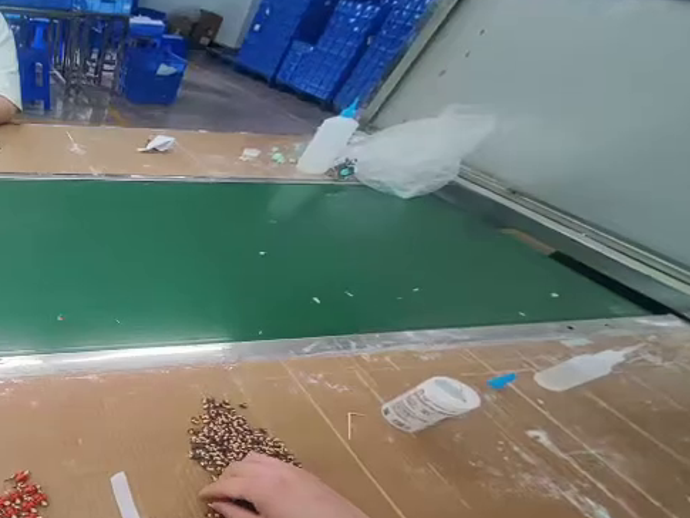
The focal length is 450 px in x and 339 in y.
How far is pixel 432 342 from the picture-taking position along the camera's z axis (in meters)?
0.802

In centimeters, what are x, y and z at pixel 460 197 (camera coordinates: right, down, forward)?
(23.5, -18.3, 148.1)

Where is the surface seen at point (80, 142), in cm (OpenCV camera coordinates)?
(-56.9, -40.6, 104.1)

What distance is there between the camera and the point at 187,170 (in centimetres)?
107.9

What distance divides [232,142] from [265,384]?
100.9cm

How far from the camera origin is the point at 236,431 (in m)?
0.466

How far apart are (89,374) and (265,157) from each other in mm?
1005

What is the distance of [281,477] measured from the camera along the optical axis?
35.0 centimetres

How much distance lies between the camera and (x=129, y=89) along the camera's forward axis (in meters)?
3.643

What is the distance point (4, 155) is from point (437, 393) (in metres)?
0.949

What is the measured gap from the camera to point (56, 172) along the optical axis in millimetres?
870

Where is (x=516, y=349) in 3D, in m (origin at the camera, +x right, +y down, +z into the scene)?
(0.226, 0.183, 0.882)

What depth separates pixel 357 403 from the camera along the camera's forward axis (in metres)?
0.602

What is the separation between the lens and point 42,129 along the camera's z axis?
105.4 cm

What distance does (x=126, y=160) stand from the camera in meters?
1.022
